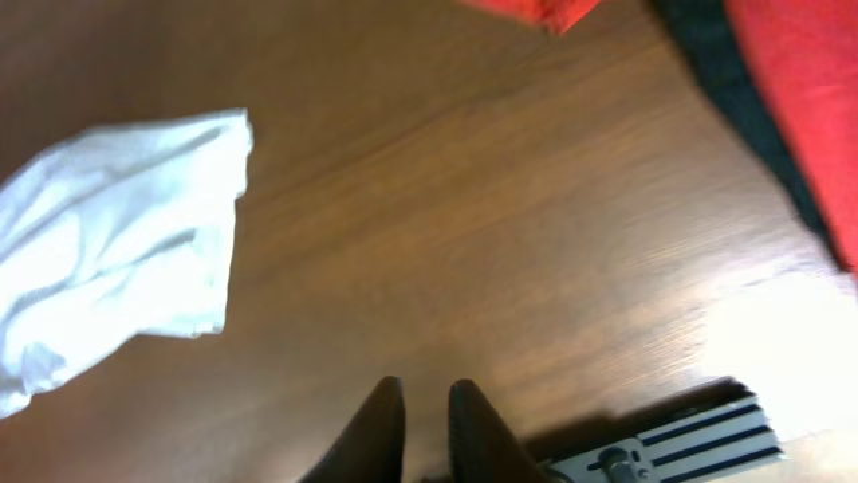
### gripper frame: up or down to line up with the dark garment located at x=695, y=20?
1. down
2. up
2.

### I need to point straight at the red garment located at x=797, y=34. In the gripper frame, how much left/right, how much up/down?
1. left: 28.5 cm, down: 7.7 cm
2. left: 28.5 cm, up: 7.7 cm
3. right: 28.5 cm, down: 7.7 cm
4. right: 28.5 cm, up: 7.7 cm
4.

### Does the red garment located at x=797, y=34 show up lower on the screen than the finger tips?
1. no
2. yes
1.

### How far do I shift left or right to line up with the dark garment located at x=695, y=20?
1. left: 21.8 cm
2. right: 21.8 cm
2.

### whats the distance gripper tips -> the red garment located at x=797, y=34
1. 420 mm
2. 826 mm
1.

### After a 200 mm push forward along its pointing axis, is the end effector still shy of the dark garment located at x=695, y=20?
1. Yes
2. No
1.

